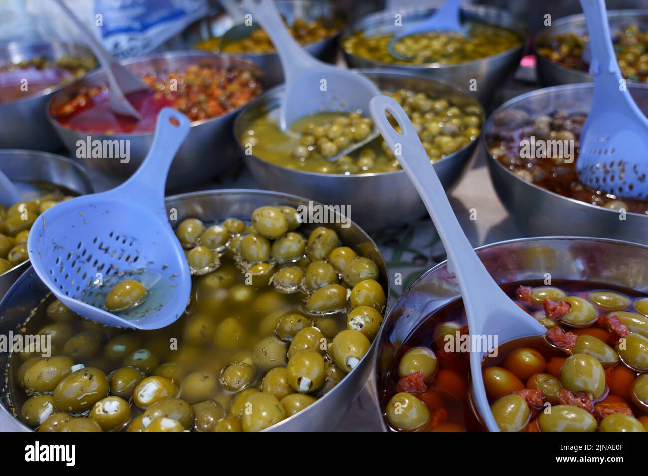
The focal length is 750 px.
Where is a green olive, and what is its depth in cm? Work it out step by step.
Pixel: (566, 419)
Edge pixels: (538, 418), (595, 420)
Span in pixels = sqrt((595 - 538)^2 + (420 - 418)^2) = 57 px
Real span: about 3.5 cm
Distance = focal length * real span / span in pixels = 750 * 3.5 / 57 = 46.1 cm
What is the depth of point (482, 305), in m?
0.483
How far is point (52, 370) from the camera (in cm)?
51.5
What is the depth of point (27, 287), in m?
0.568
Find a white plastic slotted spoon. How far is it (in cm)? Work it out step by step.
Pixel: (459, 251)
Edge pixels: (386, 96), (498, 430)
Span in pixels = sqrt((498 - 386)^2 + (430 - 96)^2) = 352 px
Real span: about 22.7 cm
Distance = focal length * real span / span in pixels = 750 * 22.7 / 352 = 48.4 cm
